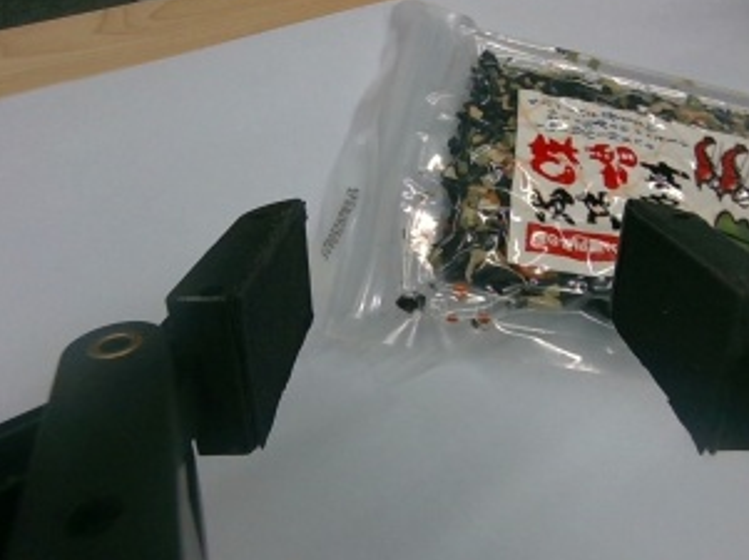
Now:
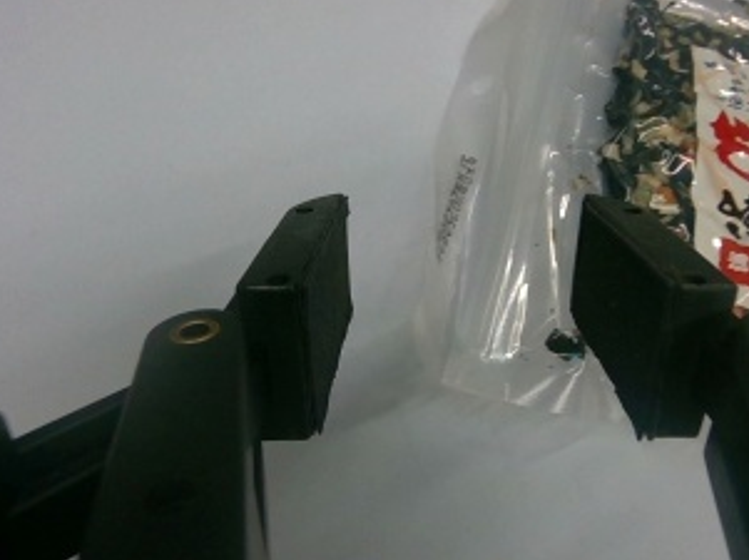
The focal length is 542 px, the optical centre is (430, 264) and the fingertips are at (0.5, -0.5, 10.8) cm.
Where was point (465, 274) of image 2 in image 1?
[345, 266]
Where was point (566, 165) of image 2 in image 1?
[416, 186]
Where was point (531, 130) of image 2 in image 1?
[392, 164]
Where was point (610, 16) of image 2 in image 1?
[458, 75]
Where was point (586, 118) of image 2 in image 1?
[433, 151]
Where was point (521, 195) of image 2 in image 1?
[383, 210]
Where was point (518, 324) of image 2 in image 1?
[378, 293]
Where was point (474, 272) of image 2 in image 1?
[352, 264]
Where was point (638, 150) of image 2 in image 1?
[470, 169]
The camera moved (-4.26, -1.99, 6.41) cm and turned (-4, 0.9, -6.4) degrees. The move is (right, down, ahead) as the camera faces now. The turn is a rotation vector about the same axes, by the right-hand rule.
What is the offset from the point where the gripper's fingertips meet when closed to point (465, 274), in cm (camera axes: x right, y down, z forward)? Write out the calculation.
Same point in image 1: (345, 266)
Lens distortion: small
Corrected for the turn = (345, 266) rotated by (4, -0.9, 6.4) degrees = (338, 218)
Disparity in x = 338 - 465 = -127 px
Pixels from centre = 338 - 430 = -92 px
Depth = (focal length · move right - pixels from centre · move ahead) / disparity = (542 · (-4.26) - (-92) · 6.41) / (-127) = (-2308.92 - (-589.72)) / (-127) = -1719.2 / (-127) = 13.5 cm
Right of the camera = (x - centre x) · depth / focal length = (465 - 430) · 13.5 / 542 = 0.9 cm
Down from the camera = (y - centre y) · depth / focal length = (274 - 264) · 13.5 / 542 = 0.2 cm
Offset = (right, down, depth) - fingertips = (0.9, 0.2, 13.5) - (0.5, -0.5, 10.8) = (0.4, 0.7, 2.7) cm
Between the fingers? no
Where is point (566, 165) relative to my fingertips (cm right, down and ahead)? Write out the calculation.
Same point in image 1: (416, 186)
Lens distortion: small
Corrected for the turn = (416, 186) rotated by (4, -0.9, 6.4) degrees = (418, 145)
Disparity in x = 418 - 566 = -148 px
Pixels from centre = 418 - 430 = -12 px
Depth = (focal length · move right - pixels from centre · move ahead) / disparity = (542 · (-4.26) - (-12) · 6.41) / (-148) = (-2308.92 - (-76.92)) / (-148) = -2232 / (-148) = 15.1 cm
Right of the camera = (x - centre x) · depth / focal length = (566 - 430) · 15.1 / 542 = 3.8 cm
Down from the camera = (y - centre y) · depth / focal length = (165 - 264) · 15.1 / 542 = -2.8 cm
Offset = (right, down, depth) - fingertips = (3.8, -2.8, 15.1) - (0.5, -0.5, 10.8) = (3.3, -2.3, 4.3) cm
Between the fingers? no
